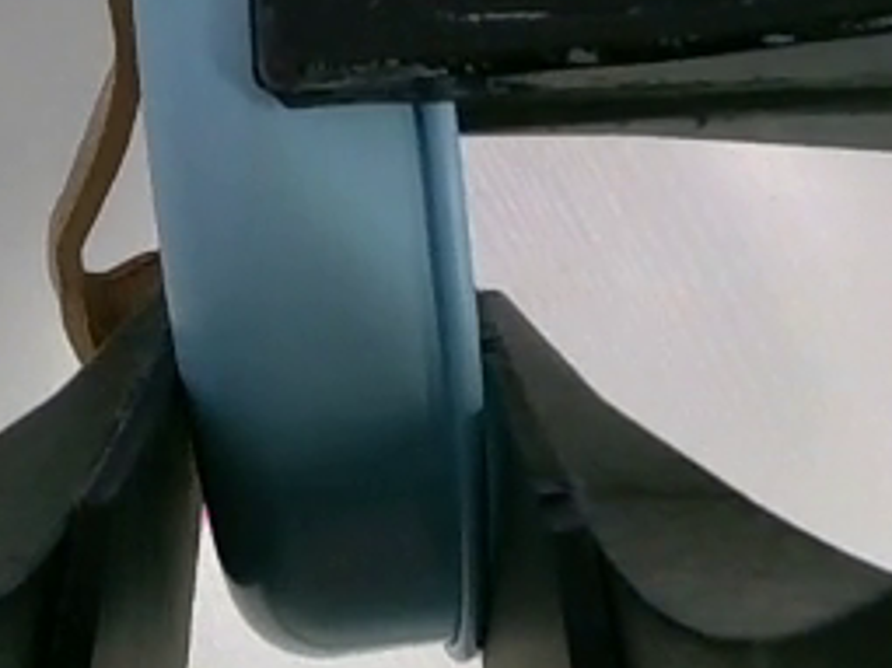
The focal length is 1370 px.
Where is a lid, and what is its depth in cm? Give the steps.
Pixel: (306, 176)
Endpoints: (155, 189), (457, 148)
Size in the image = √((457 − 155)² + (189 − 148)²) = 305 px
Actual size ≈ 2.4 cm
Depth = focal length × actual size ÷ size in the image = 1370 × 2.4 ÷ 305 = 10.8 cm
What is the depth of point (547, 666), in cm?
9.0
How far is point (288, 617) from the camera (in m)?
0.119
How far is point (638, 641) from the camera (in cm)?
6.3
